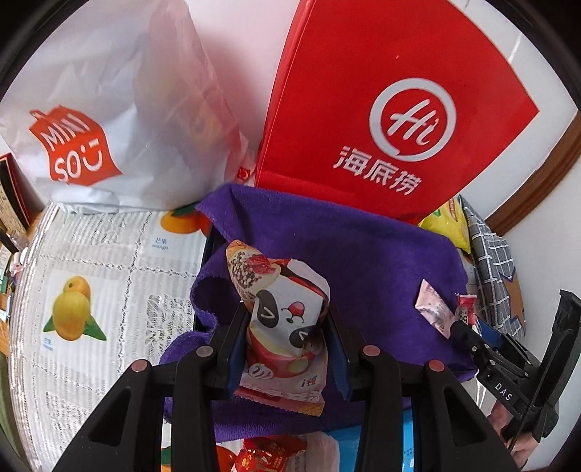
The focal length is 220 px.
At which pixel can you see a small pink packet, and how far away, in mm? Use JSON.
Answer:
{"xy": [434, 309], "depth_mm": 219}

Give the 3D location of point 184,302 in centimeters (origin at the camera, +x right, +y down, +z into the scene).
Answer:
(-8.8, 4.3, 17.4)

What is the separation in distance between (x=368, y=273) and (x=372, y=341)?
7.6 centimetres

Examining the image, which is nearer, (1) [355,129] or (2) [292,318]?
(2) [292,318]

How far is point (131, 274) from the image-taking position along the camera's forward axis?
0.169m

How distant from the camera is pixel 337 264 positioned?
23.4 cm

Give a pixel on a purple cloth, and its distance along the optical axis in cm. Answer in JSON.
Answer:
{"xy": [349, 253], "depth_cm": 24.5}

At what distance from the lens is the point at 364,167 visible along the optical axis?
0.193 metres

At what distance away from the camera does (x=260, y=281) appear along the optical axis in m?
0.094

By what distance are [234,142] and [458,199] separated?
0.467 meters

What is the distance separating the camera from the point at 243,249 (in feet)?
0.354

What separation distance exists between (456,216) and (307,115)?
336mm

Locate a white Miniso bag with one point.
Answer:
[109, 108]

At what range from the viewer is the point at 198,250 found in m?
0.200

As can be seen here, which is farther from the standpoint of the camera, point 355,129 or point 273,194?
point 273,194

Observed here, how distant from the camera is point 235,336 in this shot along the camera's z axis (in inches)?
3.31

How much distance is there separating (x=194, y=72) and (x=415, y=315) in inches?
12.95

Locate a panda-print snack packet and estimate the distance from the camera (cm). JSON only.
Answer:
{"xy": [287, 312], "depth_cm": 9.0}

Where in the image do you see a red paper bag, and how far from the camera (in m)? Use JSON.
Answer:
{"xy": [392, 108], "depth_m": 0.135}

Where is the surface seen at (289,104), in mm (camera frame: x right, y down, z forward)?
(2, -111, 141)

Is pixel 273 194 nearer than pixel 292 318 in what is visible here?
No

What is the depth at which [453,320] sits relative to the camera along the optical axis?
23.0cm
